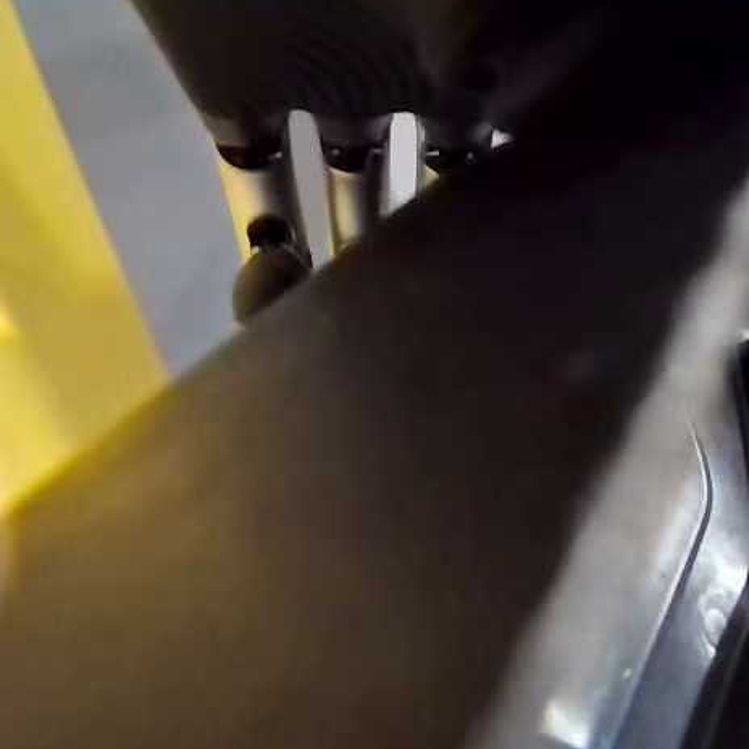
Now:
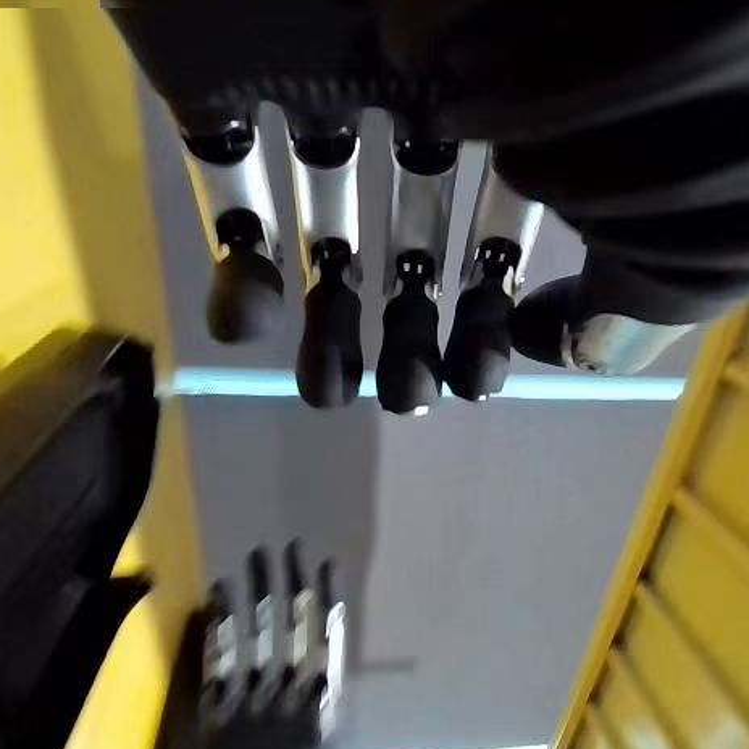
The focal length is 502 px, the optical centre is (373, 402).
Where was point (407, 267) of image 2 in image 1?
moved
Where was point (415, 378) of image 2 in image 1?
moved
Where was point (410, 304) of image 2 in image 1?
moved
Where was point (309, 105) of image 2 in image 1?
on the gripper
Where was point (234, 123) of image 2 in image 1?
on the gripper
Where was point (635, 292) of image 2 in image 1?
on the gripper
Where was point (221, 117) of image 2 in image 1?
on the gripper
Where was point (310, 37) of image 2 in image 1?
on the gripper
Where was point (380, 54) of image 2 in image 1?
on the gripper
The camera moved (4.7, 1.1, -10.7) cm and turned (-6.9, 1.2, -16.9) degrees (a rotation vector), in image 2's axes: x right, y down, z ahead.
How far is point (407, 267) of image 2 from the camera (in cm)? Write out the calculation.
Same point in image 1: it moved, so can't triangulate
Depth: about 14.6 cm
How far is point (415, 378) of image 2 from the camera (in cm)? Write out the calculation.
Same point in image 1: it moved, so can't triangulate
Depth: about 13.1 cm
